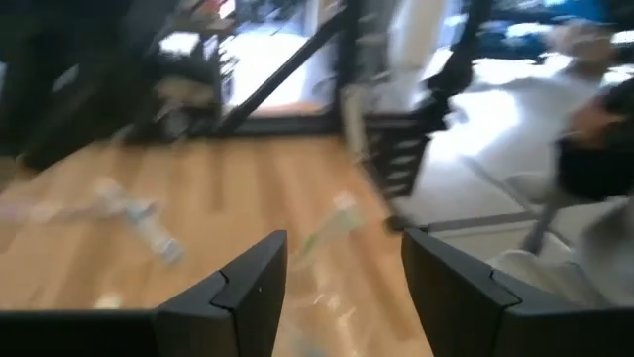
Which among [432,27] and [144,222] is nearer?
[144,222]

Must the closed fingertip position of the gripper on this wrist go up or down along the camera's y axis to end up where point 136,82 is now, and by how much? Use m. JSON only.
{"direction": "up", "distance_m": 0.083}

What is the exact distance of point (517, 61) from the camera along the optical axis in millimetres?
4207

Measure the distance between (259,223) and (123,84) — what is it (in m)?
0.265

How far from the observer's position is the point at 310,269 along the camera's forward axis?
37.7cm

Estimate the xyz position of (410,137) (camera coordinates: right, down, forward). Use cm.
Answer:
(20.4, -9.8, 71.4)

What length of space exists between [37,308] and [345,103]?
0.529 m

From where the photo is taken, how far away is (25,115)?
0.177 m

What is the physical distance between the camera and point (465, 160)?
2.443 metres

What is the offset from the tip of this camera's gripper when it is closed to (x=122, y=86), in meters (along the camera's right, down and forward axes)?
(-0.134, -0.079, 0.091)

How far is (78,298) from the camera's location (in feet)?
1.041

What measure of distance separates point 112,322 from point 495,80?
4785 millimetres

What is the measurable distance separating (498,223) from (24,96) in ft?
6.875

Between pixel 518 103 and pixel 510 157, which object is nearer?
pixel 510 157

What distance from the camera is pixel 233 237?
408 millimetres

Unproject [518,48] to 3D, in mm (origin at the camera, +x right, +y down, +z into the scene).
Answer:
(2634, -1759, 4189)

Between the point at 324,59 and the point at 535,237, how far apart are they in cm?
67.3

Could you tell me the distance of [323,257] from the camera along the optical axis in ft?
1.295

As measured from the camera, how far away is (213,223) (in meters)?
0.426

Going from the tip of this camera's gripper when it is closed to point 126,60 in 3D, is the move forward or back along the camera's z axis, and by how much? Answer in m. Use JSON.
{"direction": "forward", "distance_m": 0.090}

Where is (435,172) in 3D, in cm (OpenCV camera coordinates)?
(82.2, -6.7, 226.4)

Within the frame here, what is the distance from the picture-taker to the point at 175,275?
353 mm

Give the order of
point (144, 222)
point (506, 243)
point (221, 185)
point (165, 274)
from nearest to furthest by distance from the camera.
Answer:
point (165, 274) → point (144, 222) → point (221, 185) → point (506, 243)

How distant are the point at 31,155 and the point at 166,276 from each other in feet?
0.697

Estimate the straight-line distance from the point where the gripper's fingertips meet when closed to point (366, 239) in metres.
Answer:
0.327

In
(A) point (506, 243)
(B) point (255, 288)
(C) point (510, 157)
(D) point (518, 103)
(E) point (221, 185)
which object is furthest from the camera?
(D) point (518, 103)

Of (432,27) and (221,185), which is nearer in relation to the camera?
(221,185)
